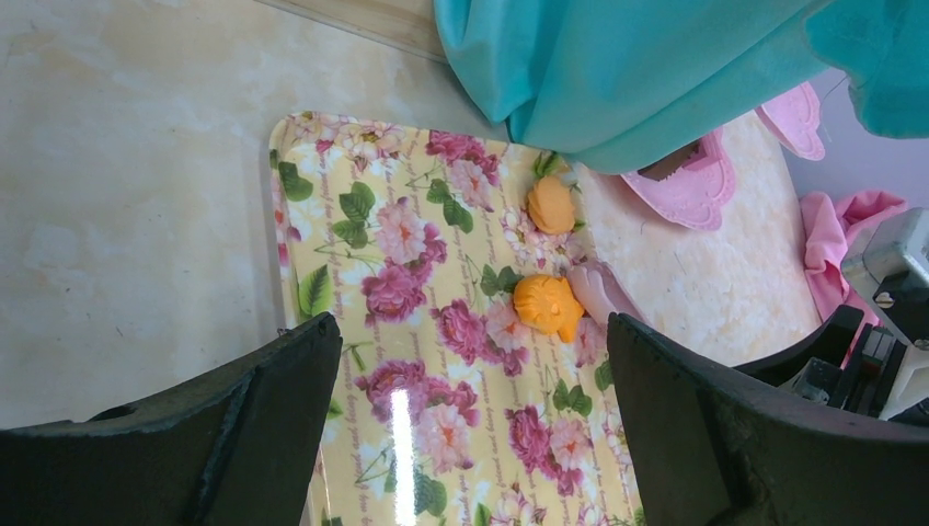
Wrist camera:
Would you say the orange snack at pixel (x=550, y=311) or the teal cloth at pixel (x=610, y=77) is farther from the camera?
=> the orange snack
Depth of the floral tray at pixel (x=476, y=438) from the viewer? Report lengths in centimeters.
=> 25 centimeters
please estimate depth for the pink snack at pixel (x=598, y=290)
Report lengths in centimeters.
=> 30 centimeters
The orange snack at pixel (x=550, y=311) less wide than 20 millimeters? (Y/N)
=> N
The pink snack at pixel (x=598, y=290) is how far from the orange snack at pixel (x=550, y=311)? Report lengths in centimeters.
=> 4 centimeters
